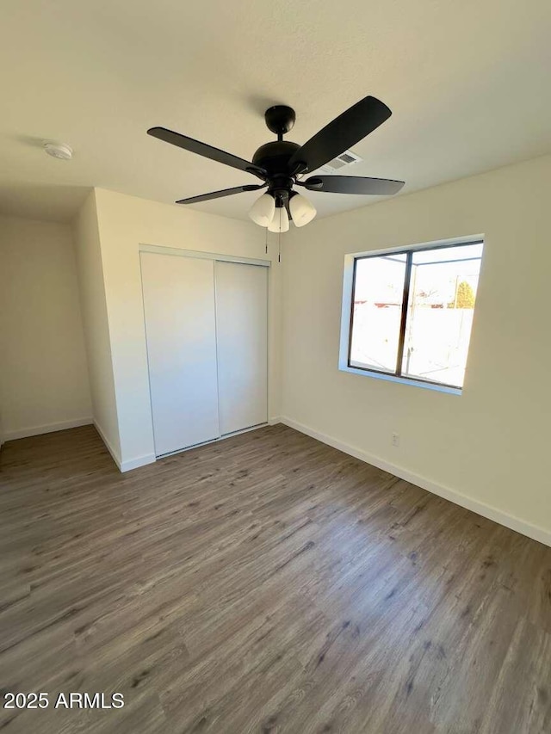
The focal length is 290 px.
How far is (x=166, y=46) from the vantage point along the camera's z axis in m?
1.12

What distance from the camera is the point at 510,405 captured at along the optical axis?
6.99 ft

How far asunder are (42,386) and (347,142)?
4.30 m

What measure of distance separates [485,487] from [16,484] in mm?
3990

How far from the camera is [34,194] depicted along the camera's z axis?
2570 millimetres

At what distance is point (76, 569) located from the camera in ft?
5.95

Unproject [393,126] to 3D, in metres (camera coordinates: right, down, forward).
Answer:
(0.63, -1.28, 1.57)

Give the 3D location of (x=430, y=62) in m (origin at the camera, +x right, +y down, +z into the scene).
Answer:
(0.62, -1.22, 1.18)

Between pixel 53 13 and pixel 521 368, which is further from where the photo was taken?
pixel 521 368

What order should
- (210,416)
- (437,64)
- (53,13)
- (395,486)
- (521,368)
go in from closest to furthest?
(53,13)
(437,64)
(521,368)
(395,486)
(210,416)

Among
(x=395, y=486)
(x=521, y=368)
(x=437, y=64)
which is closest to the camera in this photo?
(x=437, y=64)

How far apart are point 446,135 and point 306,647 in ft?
9.09

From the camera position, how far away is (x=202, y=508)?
2365mm

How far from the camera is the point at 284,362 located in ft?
13.1

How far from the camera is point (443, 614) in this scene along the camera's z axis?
1.57 m

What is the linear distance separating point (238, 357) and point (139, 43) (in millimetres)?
2717

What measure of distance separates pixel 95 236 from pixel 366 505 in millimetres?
3264

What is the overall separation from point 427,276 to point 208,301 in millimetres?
2187

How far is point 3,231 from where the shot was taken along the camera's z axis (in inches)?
129

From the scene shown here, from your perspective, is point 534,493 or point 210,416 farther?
point 210,416

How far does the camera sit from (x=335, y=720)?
1154 mm

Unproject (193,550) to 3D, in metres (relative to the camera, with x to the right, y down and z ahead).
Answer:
(-0.55, 1.22, 1.97)

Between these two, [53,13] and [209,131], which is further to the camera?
[209,131]
